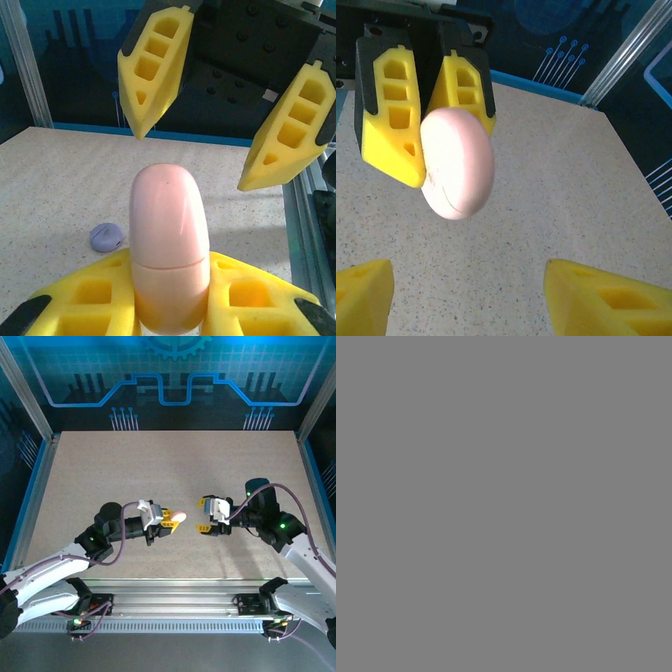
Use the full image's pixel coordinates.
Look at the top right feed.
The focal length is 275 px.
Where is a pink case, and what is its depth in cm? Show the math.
Location: (456, 164)
Endpoints: (456, 107), (459, 219)
Apparent size = sqrt((459 - 456)^2 + (219 - 107)^2) = 112 px
Physical size ≈ 4.8 cm
Distance = focal length * physical size / apparent size = 275 * 4.8 / 112 = 11.8 cm
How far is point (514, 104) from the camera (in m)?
0.688
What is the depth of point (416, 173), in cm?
12.1
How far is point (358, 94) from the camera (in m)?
0.125
